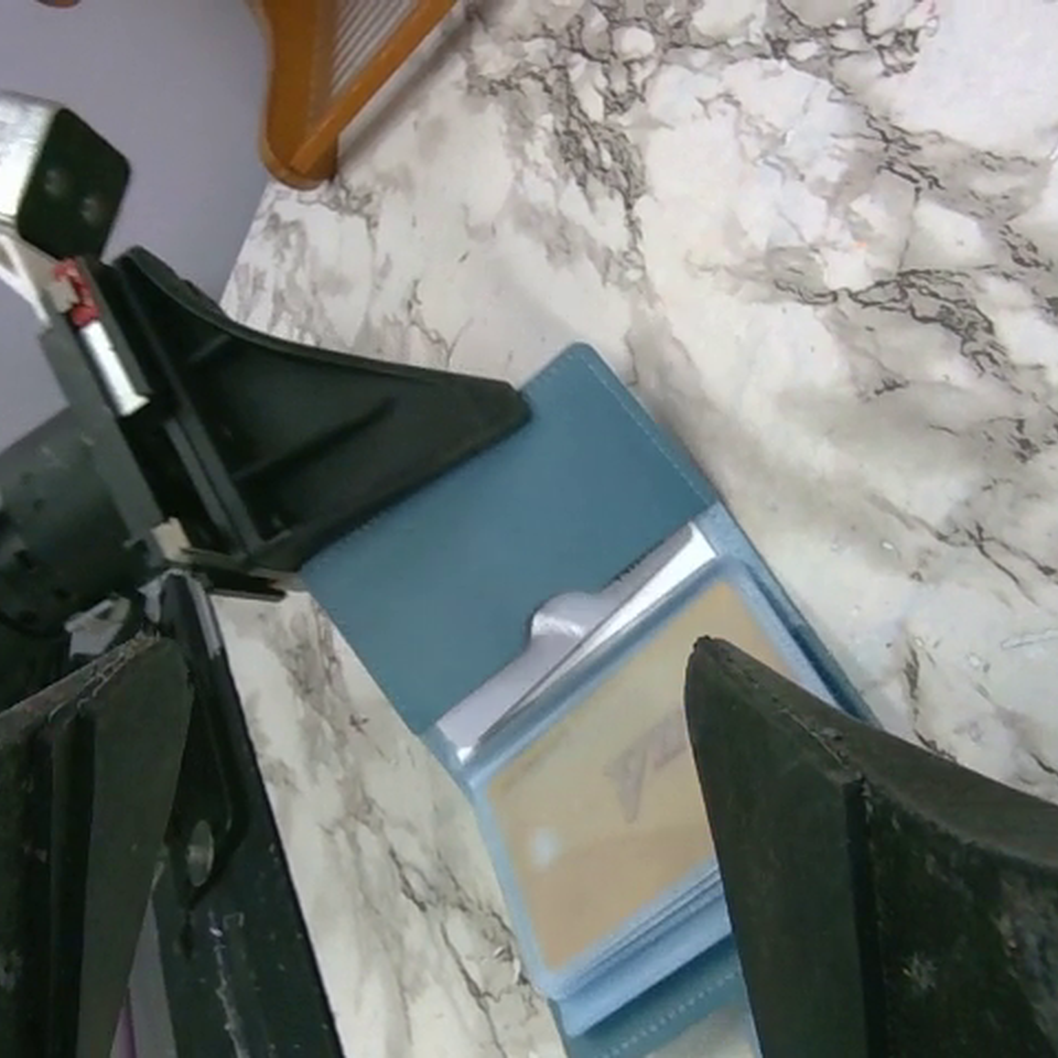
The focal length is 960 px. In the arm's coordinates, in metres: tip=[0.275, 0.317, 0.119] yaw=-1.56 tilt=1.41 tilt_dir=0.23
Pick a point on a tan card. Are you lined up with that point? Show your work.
Tan card: at (594, 799)
Where the gripper would land if it went straight down: (835, 738)
Error right in the image ≈ -0.052 m
Error up in the image ≈ -0.007 m
Image right, in the arm's axes = (cos(yaw), sin(yaw)) = (cos(-1.56), sin(-1.56)) = (0.011, -1.000)
Image up, in the arm's axes = (-sin(yaw), cos(yaw)) = (1.000, 0.011)
Move = error right · image right + error up · image up = -0.052 · (0.011, -1.000) + (-0.007) · (1.000, 0.011) = (-0.008, 0.052) m
Target = tip + move = (0.275, 0.317) + (-0.008, 0.052) = (0.267, 0.369) m
Distance to move = √((-0.008)² + 0.052²) = 0.053 m
Lined up (within 0.02 m)? 0.053 ≥ 0.02, so no
